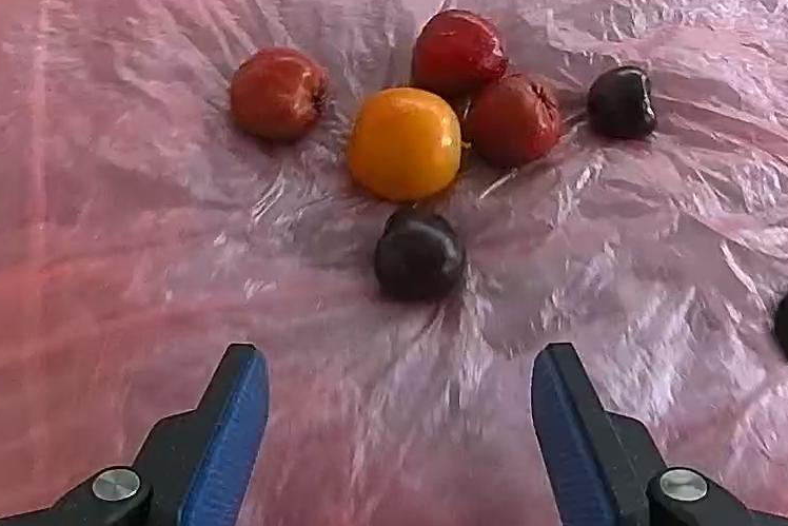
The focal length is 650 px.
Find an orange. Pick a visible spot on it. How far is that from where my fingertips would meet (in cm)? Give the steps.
Where the fingertips would meet: pixel (393, 362), depth ≈ 13.1 cm
Orange: pixel (405, 143), depth ≈ 20.5 cm
Forward = object depth - fingertip depth = 20.5 - 13.1 = 7.4 cm
Right of the fingertips ≈ 0.4 cm
Down from the fingertips ≈ -5.1 cm
Straight-line distance = √(forward² + right² + down²) = √(7.4² + 0.4² + (-5.1)²) = 9.0 cm
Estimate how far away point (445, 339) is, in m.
0.18
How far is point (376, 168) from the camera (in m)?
0.21
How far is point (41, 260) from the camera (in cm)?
17.4
